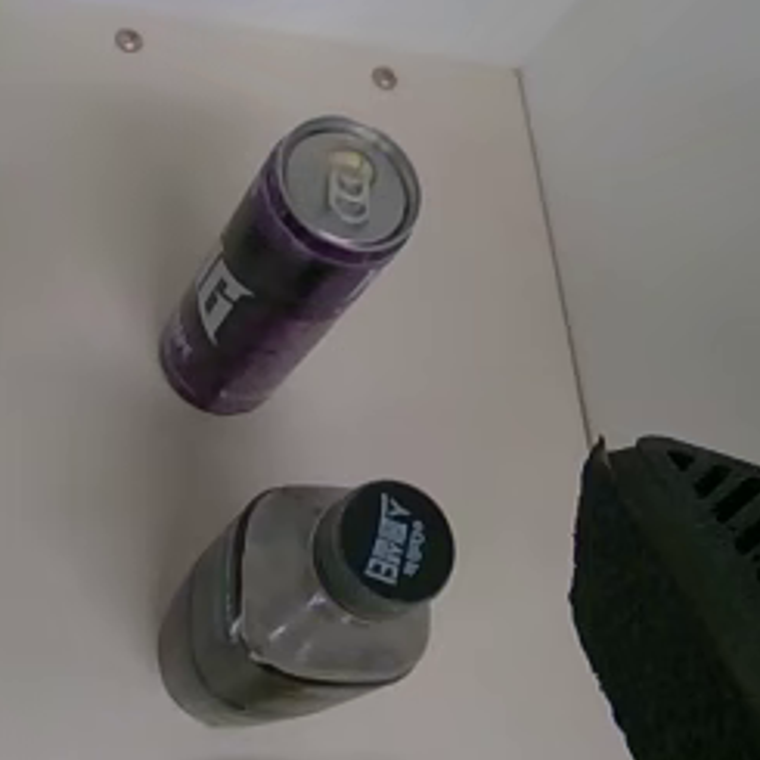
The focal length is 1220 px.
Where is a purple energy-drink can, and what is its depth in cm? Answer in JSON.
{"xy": [324, 215], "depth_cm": 41.8}
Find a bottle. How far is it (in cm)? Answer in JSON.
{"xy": [302, 609], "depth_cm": 37.8}
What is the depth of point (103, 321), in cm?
54.5
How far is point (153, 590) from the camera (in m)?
0.504
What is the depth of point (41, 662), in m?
0.478
